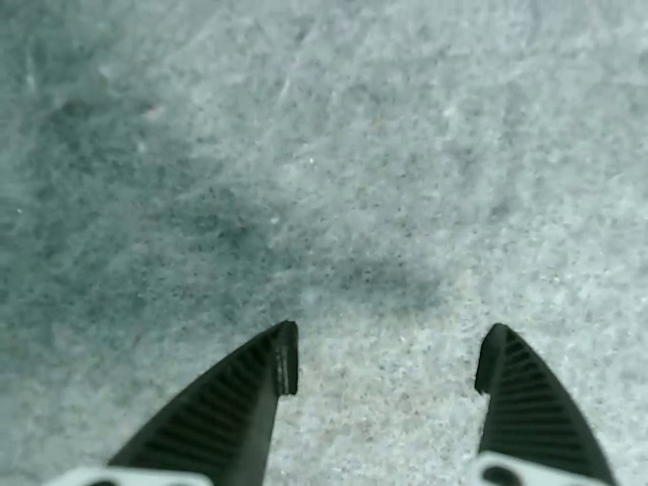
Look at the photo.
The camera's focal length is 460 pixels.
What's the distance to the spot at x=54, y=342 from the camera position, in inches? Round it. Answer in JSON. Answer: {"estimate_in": 5}
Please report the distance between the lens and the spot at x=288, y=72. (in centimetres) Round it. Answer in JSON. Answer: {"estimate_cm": 13}
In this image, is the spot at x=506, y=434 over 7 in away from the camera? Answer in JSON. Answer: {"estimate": false}
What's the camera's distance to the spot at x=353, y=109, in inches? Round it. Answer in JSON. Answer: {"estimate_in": 5}
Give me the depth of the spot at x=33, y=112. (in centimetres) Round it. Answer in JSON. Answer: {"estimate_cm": 13}
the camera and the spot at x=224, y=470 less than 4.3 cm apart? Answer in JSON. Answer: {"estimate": false}
